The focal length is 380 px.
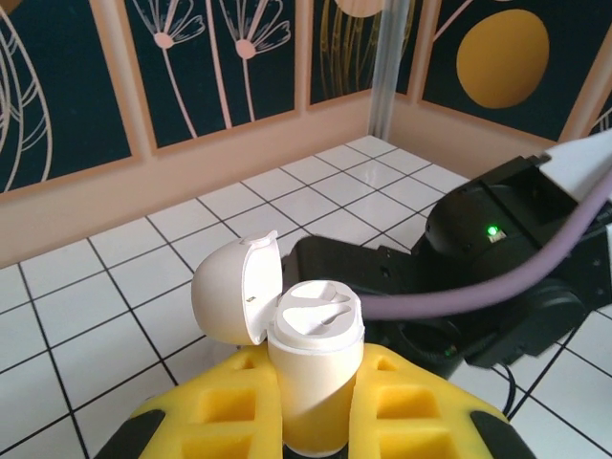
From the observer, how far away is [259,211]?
0.696 metres

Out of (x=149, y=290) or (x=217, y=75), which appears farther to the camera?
(x=217, y=75)

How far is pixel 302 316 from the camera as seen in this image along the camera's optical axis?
0.082 meters

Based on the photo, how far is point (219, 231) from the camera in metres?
0.646

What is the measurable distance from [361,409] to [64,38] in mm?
604

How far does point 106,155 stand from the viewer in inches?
23.36

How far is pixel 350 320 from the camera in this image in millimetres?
80

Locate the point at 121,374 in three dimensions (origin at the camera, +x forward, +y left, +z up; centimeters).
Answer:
(43.2, 21.0, -16.4)

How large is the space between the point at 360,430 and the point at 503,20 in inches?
33.67

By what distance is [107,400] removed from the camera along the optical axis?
0.407 meters

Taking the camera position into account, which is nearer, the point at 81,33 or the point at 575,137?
the point at 81,33

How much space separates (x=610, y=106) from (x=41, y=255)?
0.967 m

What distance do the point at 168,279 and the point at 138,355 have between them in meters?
0.128

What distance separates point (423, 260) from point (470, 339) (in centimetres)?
5.8

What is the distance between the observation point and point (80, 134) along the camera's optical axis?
0.555 m

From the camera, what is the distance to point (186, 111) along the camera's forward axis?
2.127ft

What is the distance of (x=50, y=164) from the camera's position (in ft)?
1.795

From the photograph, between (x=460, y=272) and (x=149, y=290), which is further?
(x=149, y=290)

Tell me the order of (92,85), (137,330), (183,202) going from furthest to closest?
(183,202) > (92,85) > (137,330)

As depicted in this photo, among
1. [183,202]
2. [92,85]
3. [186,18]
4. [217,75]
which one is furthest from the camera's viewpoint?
[183,202]

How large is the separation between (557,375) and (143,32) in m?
0.714

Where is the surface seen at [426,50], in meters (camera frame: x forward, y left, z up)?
(0.838, -0.274, 0.405)

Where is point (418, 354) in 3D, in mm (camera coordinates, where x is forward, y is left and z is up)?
(207, -63, -67)
